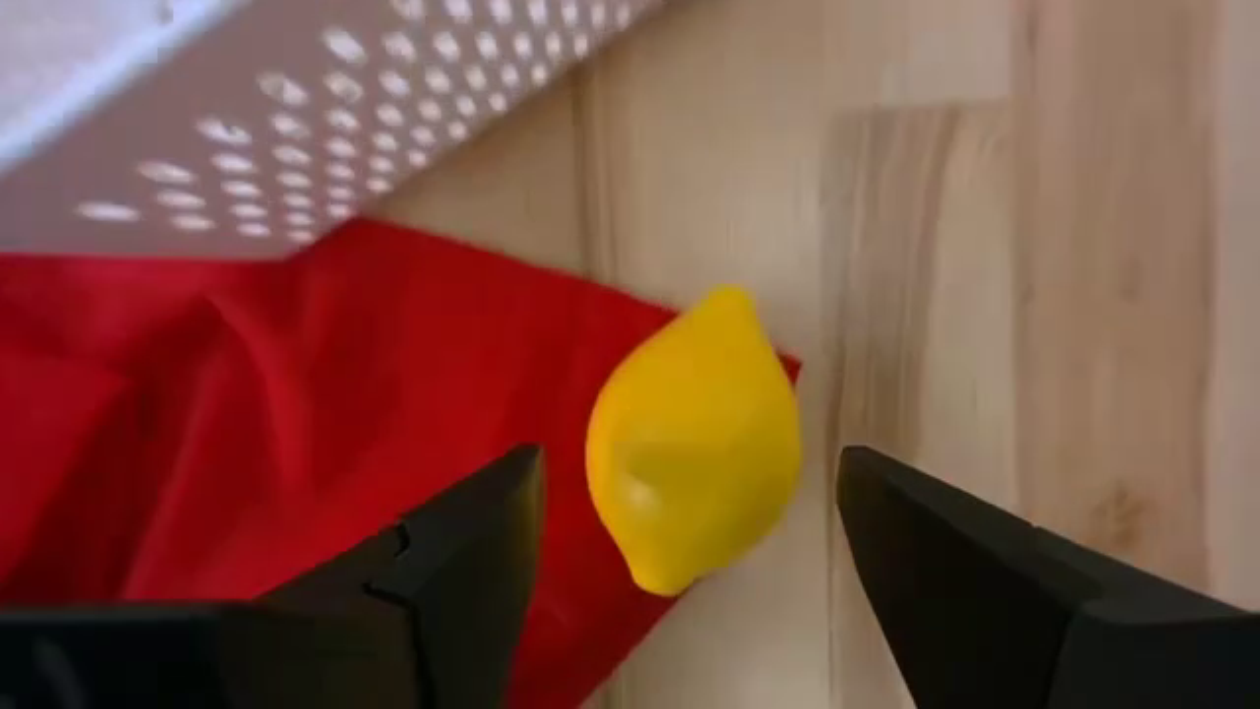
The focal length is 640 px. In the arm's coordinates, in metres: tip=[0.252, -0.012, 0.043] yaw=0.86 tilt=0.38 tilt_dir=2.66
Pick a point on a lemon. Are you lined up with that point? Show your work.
Lemon: at (693, 467)
Where the gripper would land: (694, 463)
Error right in the image ≈ 0.001 m
Error up in the image ≈ -0.001 m
Image right, in the arm's axes = (cos(yaw), sin(yaw)) = (cos(0.86), sin(0.86)) = (0.652, 0.758)
Image up, in the arm's axes = (-sin(yaw), cos(yaw)) = (-0.758, 0.652)
Move = error right · image right + error up · image up = 0.001 · (0.652, 0.758) + (-0.001) · (-0.758, 0.652) = (0.001, 0.000) m
Goal = tip + move = (0.252, -0.012) + (0.001, 0.000) = (0.253, -0.012) m
Length of the move = √(0.001² + 0.000²) = 0.001 m
Lined up (within 0.02 m)? 0.001 < 0.02, so yes
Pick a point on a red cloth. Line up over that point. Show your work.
Red cloth: at (235, 434)
Where the gripper would land: (694, 463)
Error right in the image ≈ -0.114 m
Error up in the image ≈ 0.002 m
Image right, in the arm's axes = (cos(yaw), sin(yaw)) = (cos(0.86), sin(0.86)) = (0.652, 0.758)
Image up, in the arm's axes = (-sin(yaw), cos(yaw)) = (-0.758, 0.652)
Move = error right · image right + error up · image up = -0.114 · (0.652, 0.758) + 0.002 · (-0.758, 0.652) = (-0.076, -0.085) m
Goal = tip + move = (0.252, -0.012) + (-0.076, -0.085) = (0.176, -0.097) m
Length of the move = √((-0.076)² + (-0.085)²) = 0.114 m
Lined up to begin with (within 0.02 m)? 0.114 ≥ 0.02, so no
